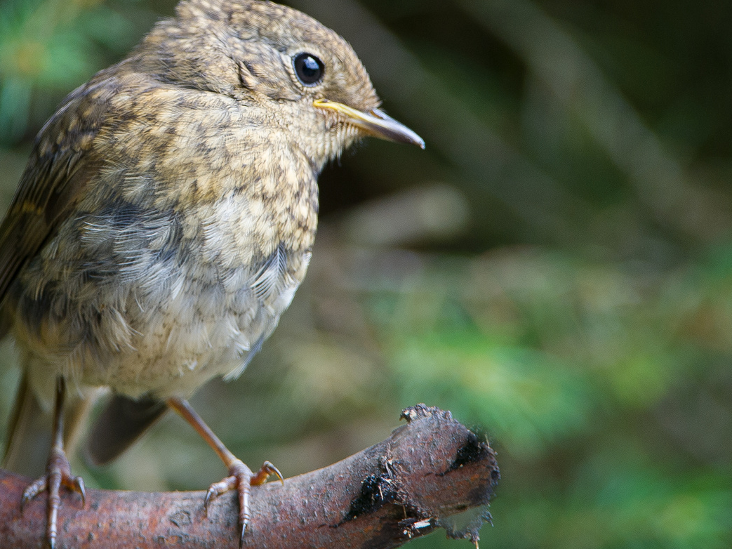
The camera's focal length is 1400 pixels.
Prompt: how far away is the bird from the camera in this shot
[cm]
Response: 16.2 centimetres from the camera.

